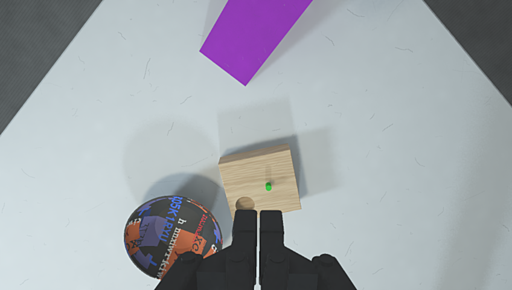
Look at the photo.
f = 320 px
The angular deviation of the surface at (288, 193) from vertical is 90°.
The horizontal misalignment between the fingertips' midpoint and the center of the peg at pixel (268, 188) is 5.9 centimeters.
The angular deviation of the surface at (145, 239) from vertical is 46°.
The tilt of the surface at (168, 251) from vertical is 52°.
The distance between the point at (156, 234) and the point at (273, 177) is 15.1 centimeters.
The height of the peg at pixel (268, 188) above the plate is 0.9 centimeters.
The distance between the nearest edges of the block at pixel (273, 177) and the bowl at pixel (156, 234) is 1.5 centimeters.
